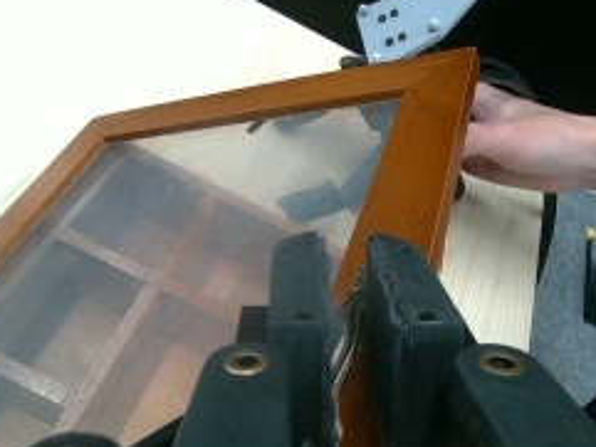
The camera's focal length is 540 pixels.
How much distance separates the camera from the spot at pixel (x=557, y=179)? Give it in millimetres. 356 millimetres.
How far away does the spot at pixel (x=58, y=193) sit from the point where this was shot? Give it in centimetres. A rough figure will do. 28 centimetres.
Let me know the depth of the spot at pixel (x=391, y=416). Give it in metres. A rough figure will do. 0.08 metres.
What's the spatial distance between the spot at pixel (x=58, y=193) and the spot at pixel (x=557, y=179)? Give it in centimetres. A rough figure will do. 31 centimetres.
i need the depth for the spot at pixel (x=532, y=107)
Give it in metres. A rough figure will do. 0.35 metres.
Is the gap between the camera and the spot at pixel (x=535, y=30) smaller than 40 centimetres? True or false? False.
